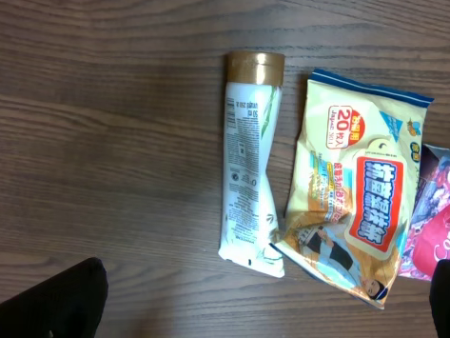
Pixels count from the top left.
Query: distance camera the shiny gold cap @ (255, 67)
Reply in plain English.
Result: The camera sees the shiny gold cap @ (255, 67) at a depth of 9.6 in.
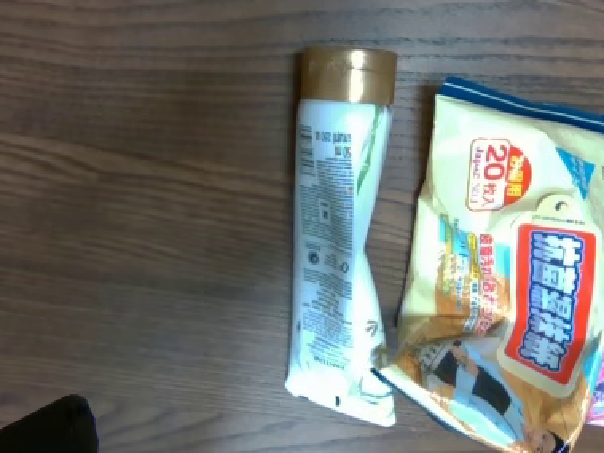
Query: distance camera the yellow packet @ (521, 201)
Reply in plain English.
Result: The camera sees the yellow packet @ (521, 201) at a depth of 10.8 in.
